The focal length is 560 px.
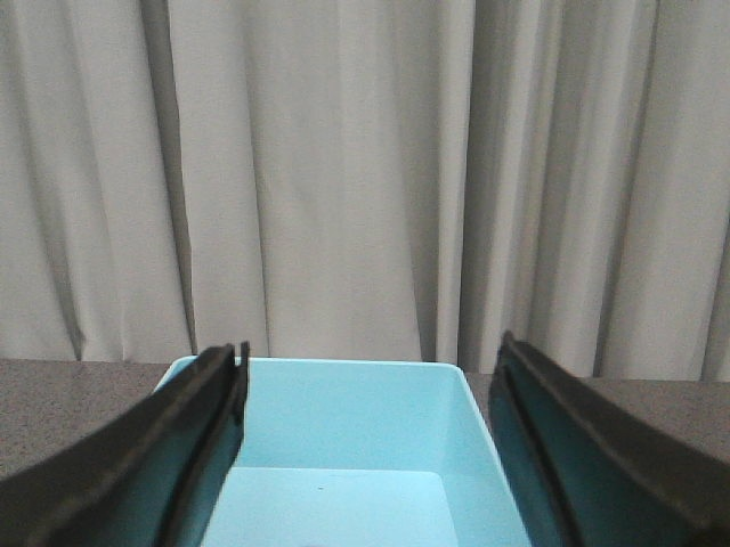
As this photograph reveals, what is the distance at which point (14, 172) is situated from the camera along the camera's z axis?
2.057 ft

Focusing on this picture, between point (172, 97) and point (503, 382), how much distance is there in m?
0.60

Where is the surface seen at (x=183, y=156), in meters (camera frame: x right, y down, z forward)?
(-0.201, -0.101, 0.618)

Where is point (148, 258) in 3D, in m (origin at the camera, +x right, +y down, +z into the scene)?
(-0.249, 0.012, 0.645)

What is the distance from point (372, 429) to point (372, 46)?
38.6cm

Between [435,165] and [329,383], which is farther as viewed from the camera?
[435,165]

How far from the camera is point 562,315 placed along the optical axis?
2.305ft

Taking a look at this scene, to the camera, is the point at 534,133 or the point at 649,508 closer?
the point at 649,508

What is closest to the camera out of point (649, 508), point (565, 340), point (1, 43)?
point (649, 508)

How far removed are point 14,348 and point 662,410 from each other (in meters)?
0.76

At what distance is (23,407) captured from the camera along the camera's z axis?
57.7 centimetres

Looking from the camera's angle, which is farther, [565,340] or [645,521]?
[565,340]

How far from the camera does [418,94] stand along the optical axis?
0.63m

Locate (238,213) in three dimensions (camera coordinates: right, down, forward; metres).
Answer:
(-0.144, -0.039, 0.634)

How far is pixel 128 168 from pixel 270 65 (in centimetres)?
19.3

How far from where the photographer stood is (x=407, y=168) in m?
0.65

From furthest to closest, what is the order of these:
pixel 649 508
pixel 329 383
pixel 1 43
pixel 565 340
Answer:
pixel 565 340 > pixel 1 43 > pixel 329 383 > pixel 649 508

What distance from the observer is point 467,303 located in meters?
0.71

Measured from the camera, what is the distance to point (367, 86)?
60.5 cm

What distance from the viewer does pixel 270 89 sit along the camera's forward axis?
0.62 metres

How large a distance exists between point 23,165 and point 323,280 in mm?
360

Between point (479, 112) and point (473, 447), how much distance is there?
39.5cm

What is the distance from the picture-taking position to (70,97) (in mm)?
615
